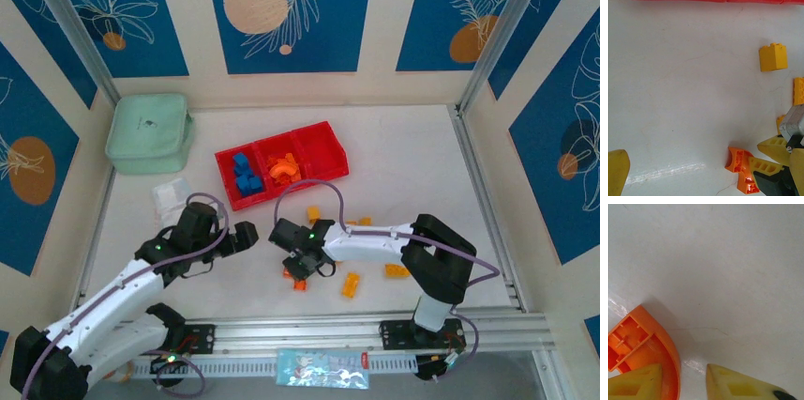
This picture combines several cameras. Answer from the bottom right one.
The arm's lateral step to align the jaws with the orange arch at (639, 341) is 23mm left.
